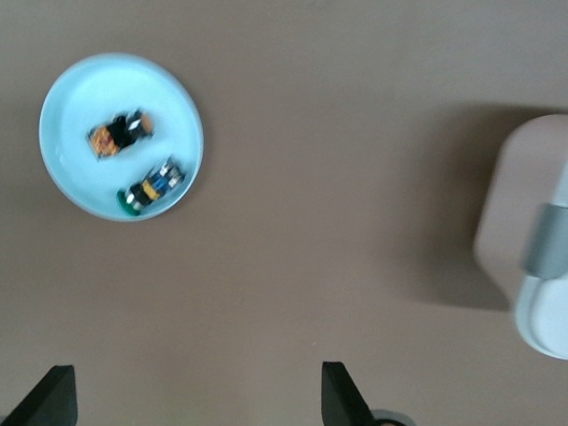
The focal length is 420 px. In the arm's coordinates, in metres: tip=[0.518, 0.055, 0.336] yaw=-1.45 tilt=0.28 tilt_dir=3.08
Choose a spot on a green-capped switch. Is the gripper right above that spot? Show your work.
Green-capped switch: pixel (151, 187)
Where the gripper would land: (233, 162)
Error right in the picture ≈ -0.089 m
Error up in the picture ≈ -0.018 m
Picture right, in the arm's axes = (cos(yaw), sin(yaw)) = (cos(-1.45), sin(-1.45)) = (0.121, -0.993)
Picture up, in the arm's axes = (-sin(yaw), cos(yaw)) = (0.993, 0.121)
Move = error right × picture right + error up × picture up = -0.089 × (0.121, -0.993) + (-0.018) × (0.993, 0.121) = (-0.029, 0.086) m
Goal = tip + move = (0.518, 0.055) + (-0.029, 0.086) = (0.489, 0.141) m
Distance to move = √((-0.029)² + 0.086²) = 0.091 m
Lined up (within 0.02 m)? 0.091 ≥ 0.02, so no
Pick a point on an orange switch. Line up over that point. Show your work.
Orange switch: pixel (118, 134)
Where the gripper would land: (233, 162)
Error right in the picture ≈ -0.122 m
Error up in the picture ≈ 0.039 m
Picture right, in the arm's axes = (cos(yaw), sin(yaw)) = (cos(-1.45), sin(-1.45)) = (0.121, -0.993)
Picture up, in the arm's axes = (-sin(yaw), cos(yaw)) = (0.993, 0.121)
Move = error right × picture right + error up × picture up = -0.122 × (0.121, -0.993) + 0.039 × (0.993, 0.121) = (0.024, 0.126) m
Goal = tip + move = (0.518, 0.055) + (0.024, 0.126) = (0.542, 0.181) m
Distance to move = √(0.024² + 0.126²) = 0.128 m
Already lined up (within 0.02 m)? 0.128 ≥ 0.02, so no
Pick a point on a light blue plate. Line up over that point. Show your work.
Light blue plate: pixel (74, 173)
Where the gripper would land: (233, 162)
Error right in the picture ≈ -0.188 m
Error up in the picture ≈ -0.009 m
Picture right, in the arm's axes = (cos(yaw), sin(yaw)) = (cos(-1.45), sin(-1.45)) = (0.121, -0.993)
Picture up, in the arm's axes = (-sin(yaw), cos(yaw)) = (0.993, 0.121)
Move = error right × picture right + error up × picture up = -0.188 × (0.121, -0.993) + (-0.009) × (0.993, 0.121) = (-0.032, 0.186) m
Goal = tip + move = (0.518, 0.055) + (-0.032, 0.186) = (0.486, 0.241) m
Distance to move = √((-0.032)² + 0.186²) = 0.189 m
Already lined up (within 0.02 m)? 0.189 ≥ 0.02, so no
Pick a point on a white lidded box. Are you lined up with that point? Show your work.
White lidded box: pixel (525, 243)
Where the gripper would land: (233, 162)
Error right in the picture ≈ 0.268 m
Error up in the picture ≈ -0.047 m
Picture right, in the arm's axes = (cos(yaw), sin(yaw)) = (cos(-1.45), sin(-1.45)) = (0.121, -0.993)
Picture up, in the arm's axes = (-sin(yaw), cos(yaw)) = (0.993, 0.121)
Move = error right × picture right + error up × picture up = 0.268 × (0.121, -0.993) + (-0.047) × (0.993, 0.121) = (-0.014, -0.272) m
Goal = tip + move = (0.518, 0.055) + (-0.014, -0.272) = (0.504, -0.217) m
Distance to move = √((-0.014)² + (-0.272)²) = 0.272 m
Lined up (within 0.02 m)? 0.272 ≥ 0.02, so no
